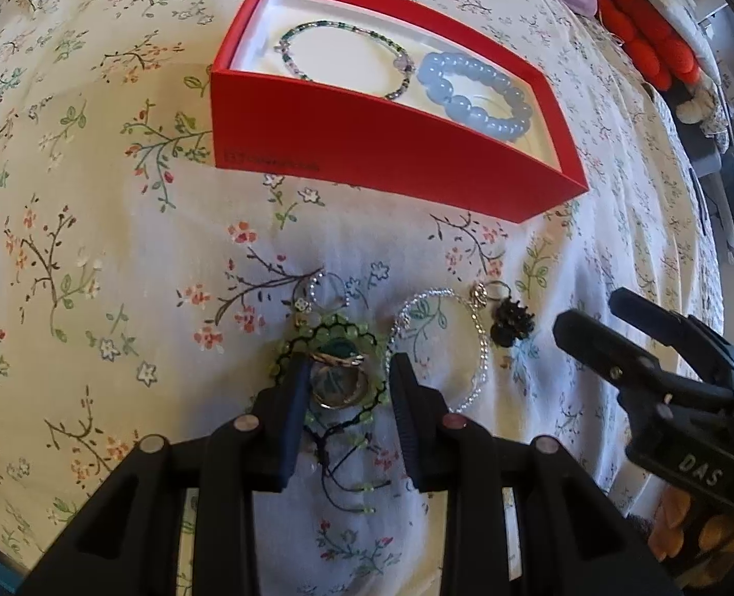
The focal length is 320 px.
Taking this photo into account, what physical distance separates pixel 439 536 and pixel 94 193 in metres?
0.241

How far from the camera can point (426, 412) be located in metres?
0.084

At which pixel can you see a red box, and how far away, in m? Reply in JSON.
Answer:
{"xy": [361, 134], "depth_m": 0.103}

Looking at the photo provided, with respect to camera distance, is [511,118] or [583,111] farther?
[583,111]

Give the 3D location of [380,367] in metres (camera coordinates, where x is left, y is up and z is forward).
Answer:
(-0.006, -0.031, 0.138)

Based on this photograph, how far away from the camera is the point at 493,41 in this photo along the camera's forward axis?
129mm

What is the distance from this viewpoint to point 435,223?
0.504 ft

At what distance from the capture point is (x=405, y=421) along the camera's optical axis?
0.279 ft

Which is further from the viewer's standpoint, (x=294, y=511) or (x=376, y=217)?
(x=376, y=217)

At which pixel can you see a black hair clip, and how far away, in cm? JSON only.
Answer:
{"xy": [509, 322], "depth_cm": 15.8}

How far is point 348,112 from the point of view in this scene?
0.300 ft

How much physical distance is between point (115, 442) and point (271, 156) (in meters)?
0.136

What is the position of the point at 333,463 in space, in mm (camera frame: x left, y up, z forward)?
(13, -71, 122)

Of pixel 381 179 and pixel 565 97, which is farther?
pixel 565 97

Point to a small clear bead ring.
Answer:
(327,289)

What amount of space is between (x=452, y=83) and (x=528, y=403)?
18.3 cm

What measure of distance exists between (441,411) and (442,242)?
3.66 inches

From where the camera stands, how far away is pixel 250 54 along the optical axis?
8.8 cm

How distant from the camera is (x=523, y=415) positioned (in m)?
0.162

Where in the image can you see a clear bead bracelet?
[442, 346]

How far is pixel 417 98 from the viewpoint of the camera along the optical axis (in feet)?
0.394

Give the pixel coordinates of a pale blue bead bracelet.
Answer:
[479, 96]

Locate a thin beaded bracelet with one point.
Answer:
(339,37)
